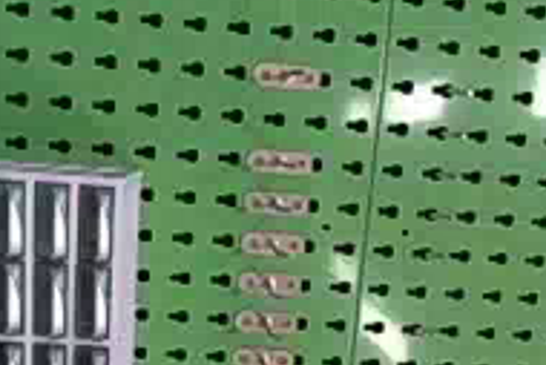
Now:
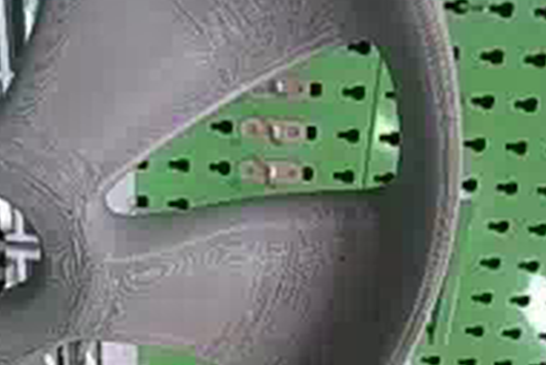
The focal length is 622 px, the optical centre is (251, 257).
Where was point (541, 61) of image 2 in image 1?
[502, 259]
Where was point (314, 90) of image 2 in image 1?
[304, 292]
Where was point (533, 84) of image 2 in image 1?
[496, 283]
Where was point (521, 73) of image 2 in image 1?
[485, 269]
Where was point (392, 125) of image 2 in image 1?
[372, 316]
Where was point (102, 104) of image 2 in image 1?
out of view
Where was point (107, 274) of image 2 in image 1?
out of view
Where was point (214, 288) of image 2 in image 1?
out of view
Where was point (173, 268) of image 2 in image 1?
out of view
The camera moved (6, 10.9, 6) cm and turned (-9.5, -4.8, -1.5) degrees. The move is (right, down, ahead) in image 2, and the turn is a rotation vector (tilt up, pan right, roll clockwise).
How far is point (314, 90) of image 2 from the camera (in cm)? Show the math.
Match in image 1: (304, 292)
Lens distortion: small
With the camera's turn undone = (304, 292) rotated by (9.5, 4.8, 1.5) degrees = (358, 190)
Shift in y = 190 - 90 = 100 px
Pixels from centre = 190 - 257 = -67 px
Depth = (focal length * move down - pixels from centre * move ahead) / shift = (622 * 10.9 - (-67) * 6) / 100 = (6779.8 - (-402)) / 100 = 7181.8 / 100 = 71.8 cm
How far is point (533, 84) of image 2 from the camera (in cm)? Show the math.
Match in image 1: (496, 283)
Lens distortion: small
With the camera's turn undone = (496, 283) rotated by (9.5, 4.8, 1.5) degrees = (561, 186)
Shift in y = 186 - 84 = 102 px
Pixels from centre = 186 - 257 = -71 px
Depth = (focal length * move down - pixels from centre * move ahead) / shift = (622 * 10.9 - (-71) * 6) / 102 = (6779.8 - (-426)) / 102 = 7205.8 / 102 = 70.6 cm
